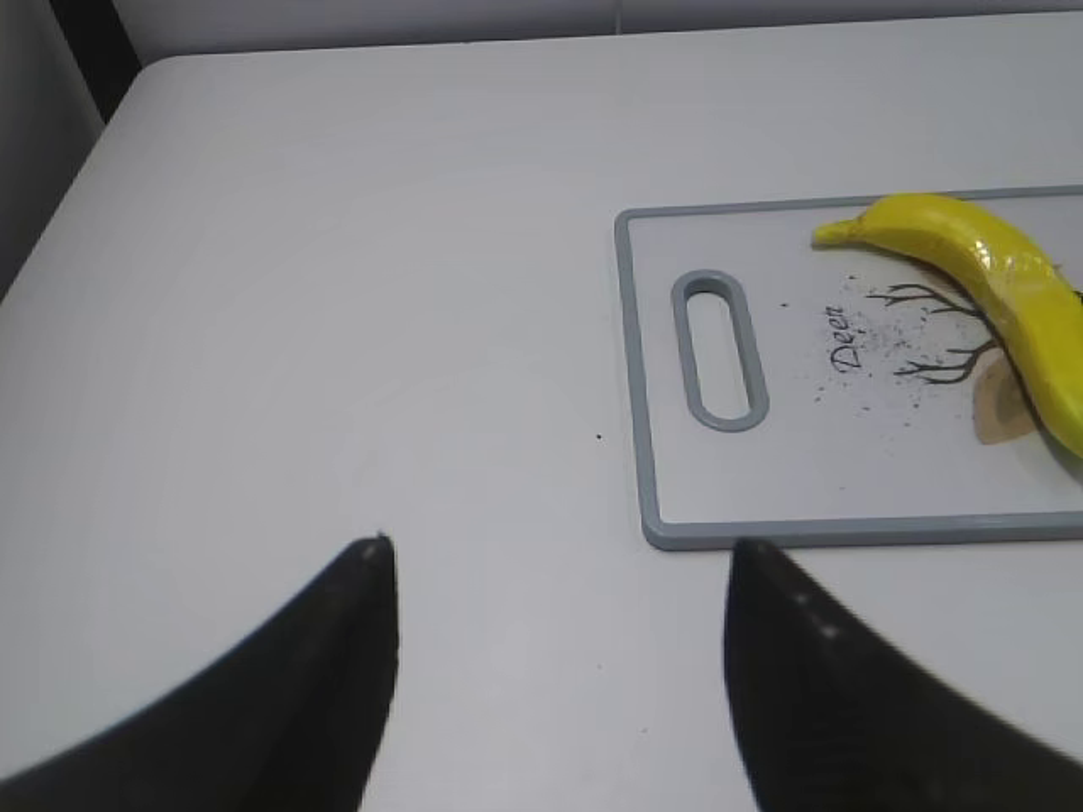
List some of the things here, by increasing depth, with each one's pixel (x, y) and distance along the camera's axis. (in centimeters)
- white cutting board: [848, 449], 39.3 cm
- yellow banana: [1021, 291], 41.2 cm

